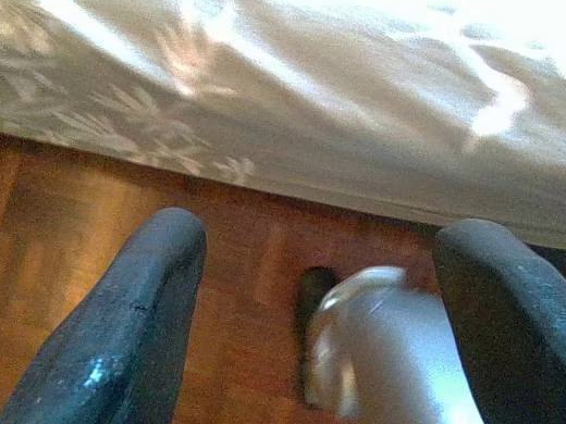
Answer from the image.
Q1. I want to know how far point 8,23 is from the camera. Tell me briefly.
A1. I'd say 10.6in.

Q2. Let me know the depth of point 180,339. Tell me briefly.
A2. About 3.2in.

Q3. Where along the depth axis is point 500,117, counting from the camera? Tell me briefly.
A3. It's about 9.3in away.

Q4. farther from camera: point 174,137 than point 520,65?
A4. yes

